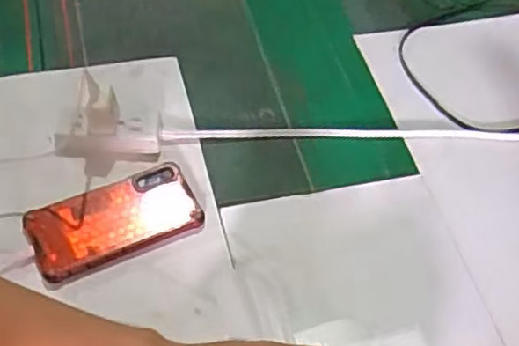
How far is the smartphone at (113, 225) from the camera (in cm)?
64.3
